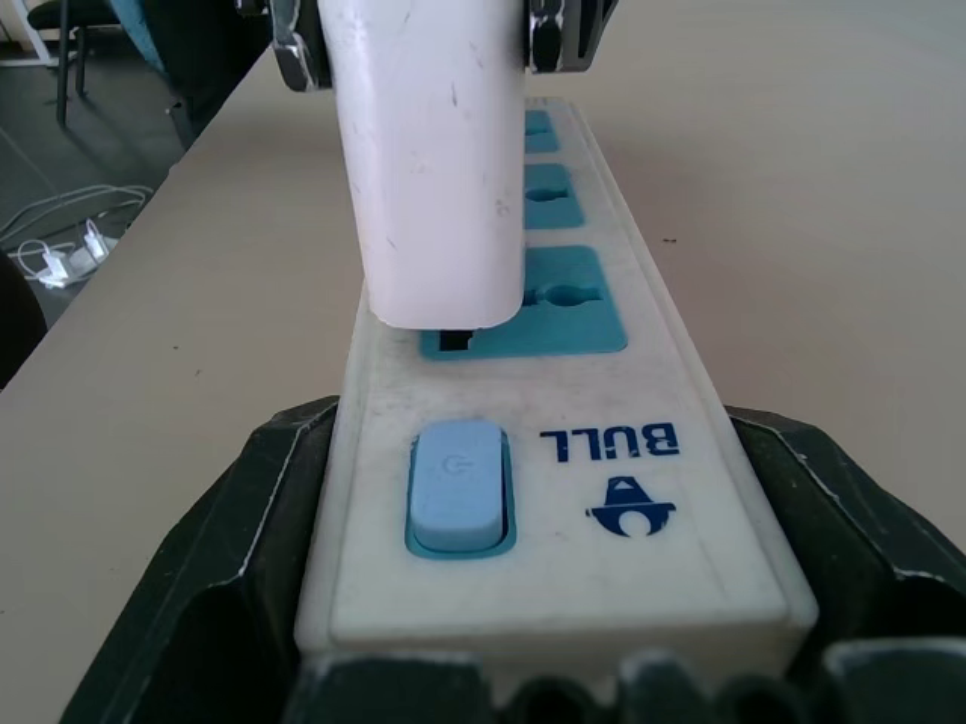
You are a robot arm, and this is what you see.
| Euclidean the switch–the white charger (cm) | 4 |
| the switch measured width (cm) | 1 |
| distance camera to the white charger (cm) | 7 |
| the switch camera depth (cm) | 7 |
